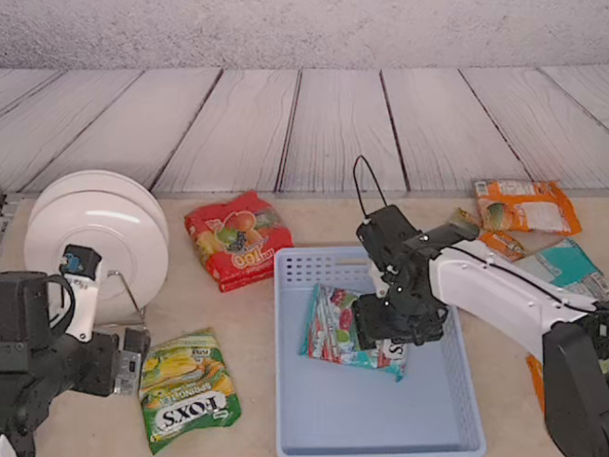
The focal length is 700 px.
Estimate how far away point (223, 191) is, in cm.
127.1
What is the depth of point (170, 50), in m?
1.051
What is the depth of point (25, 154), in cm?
120.0
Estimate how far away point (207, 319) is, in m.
1.070
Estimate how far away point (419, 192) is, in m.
1.271
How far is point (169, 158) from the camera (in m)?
1.208
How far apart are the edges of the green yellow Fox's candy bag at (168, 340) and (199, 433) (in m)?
0.145
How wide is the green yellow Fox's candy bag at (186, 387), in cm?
12.9
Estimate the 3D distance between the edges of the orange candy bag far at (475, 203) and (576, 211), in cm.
17.0
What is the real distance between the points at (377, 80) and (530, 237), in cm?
36.4
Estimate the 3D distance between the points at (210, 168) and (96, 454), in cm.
51.9
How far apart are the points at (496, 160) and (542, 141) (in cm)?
8.0
